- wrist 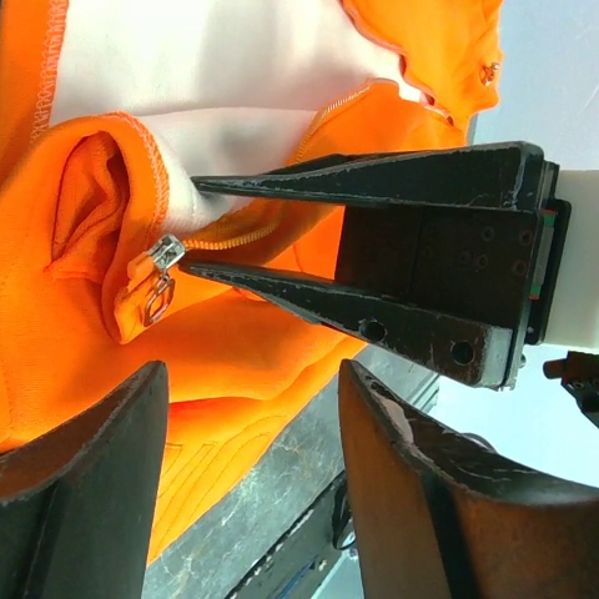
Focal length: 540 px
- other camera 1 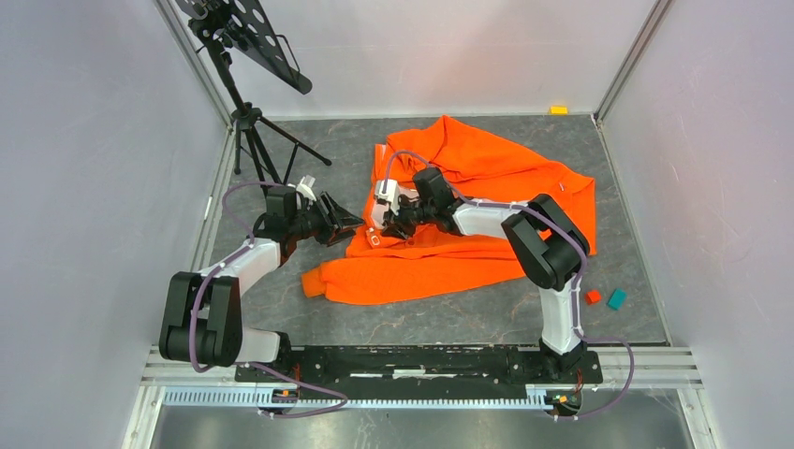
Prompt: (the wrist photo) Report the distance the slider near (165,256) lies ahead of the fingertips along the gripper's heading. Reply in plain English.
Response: Approximately 5.1 cm.

